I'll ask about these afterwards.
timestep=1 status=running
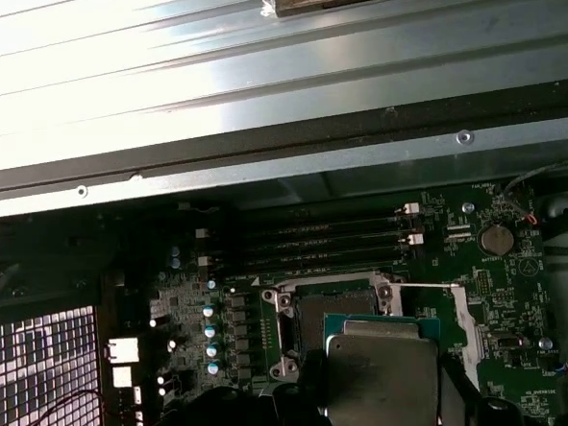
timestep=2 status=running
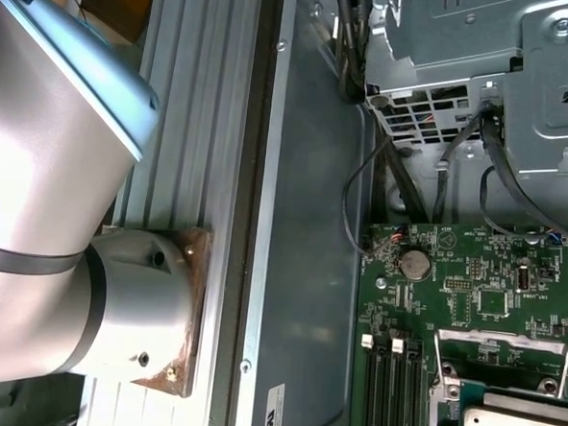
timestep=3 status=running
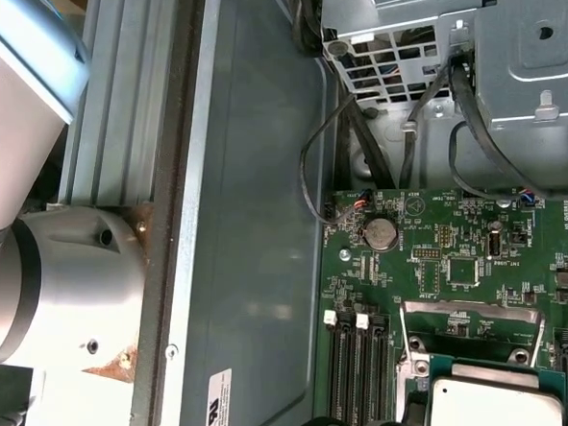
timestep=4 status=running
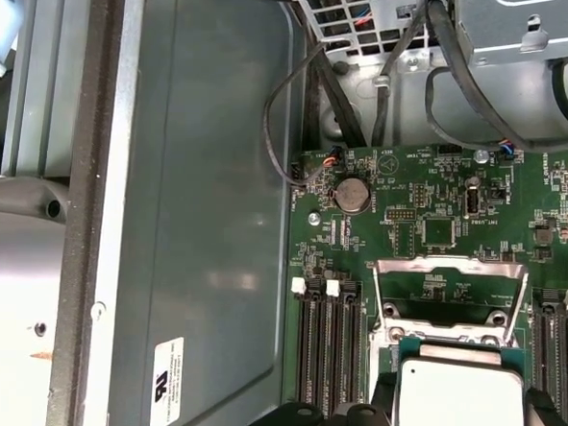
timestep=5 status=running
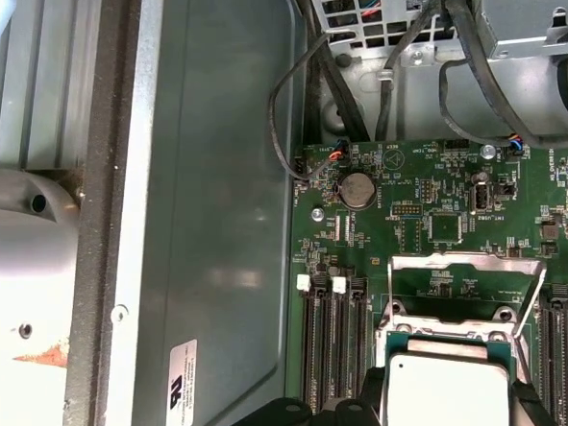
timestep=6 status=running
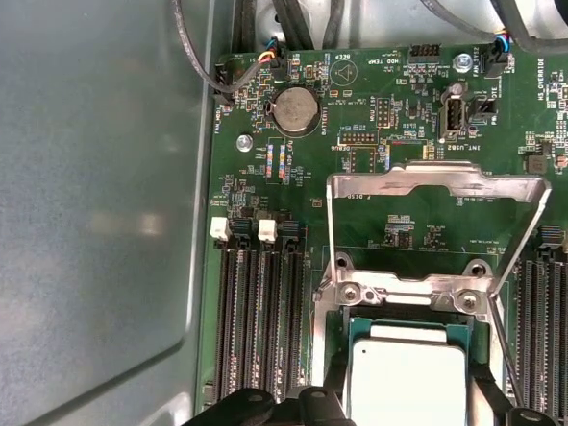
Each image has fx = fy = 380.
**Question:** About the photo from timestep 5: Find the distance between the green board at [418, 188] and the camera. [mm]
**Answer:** 204 mm

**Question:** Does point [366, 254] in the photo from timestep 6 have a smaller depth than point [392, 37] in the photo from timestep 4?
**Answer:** yes

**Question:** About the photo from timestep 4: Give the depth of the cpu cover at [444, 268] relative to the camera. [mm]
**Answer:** 197 mm

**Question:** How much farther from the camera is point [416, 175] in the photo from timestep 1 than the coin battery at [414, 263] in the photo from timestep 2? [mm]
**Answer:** 120 mm

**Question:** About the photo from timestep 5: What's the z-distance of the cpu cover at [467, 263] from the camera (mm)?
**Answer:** 191 mm

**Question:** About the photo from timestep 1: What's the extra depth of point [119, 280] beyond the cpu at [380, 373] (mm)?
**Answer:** 135 mm

